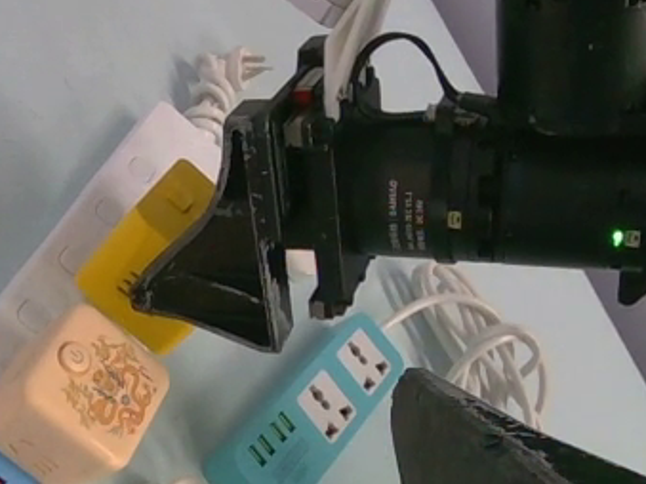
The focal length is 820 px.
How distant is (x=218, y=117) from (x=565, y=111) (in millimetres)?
303

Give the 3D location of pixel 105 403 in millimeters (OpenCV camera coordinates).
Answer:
(-89, 66, 324)

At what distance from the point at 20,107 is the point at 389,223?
0.267 metres

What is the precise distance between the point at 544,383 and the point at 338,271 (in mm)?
333

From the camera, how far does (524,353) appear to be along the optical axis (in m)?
0.691

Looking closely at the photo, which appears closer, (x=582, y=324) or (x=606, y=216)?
(x=606, y=216)

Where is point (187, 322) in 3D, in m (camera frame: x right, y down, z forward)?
(-0.064, 0.038, 0.379)

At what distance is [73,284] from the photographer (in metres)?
0.409

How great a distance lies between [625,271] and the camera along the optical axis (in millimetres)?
318

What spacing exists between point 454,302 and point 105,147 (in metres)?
0.268

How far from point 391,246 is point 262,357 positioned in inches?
8.02

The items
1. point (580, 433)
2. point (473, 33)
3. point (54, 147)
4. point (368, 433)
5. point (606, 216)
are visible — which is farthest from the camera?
point (473, 33)

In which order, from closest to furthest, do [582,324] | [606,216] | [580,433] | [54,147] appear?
[606,216] → [54,147] → [580,433] → [582,324]

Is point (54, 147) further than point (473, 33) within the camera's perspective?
No

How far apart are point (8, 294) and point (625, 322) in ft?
2.109

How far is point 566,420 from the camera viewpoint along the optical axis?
0.695 m

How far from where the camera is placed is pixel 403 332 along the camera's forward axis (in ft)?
2.008

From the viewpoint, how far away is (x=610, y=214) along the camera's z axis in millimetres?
302

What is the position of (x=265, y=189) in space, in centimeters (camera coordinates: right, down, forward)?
(-2.2, -1.9, 30.2)

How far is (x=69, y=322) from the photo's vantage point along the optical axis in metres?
0.329

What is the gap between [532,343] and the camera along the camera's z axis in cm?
60.5

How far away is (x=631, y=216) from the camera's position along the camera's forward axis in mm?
300

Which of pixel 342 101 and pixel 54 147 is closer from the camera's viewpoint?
pixel 342 101
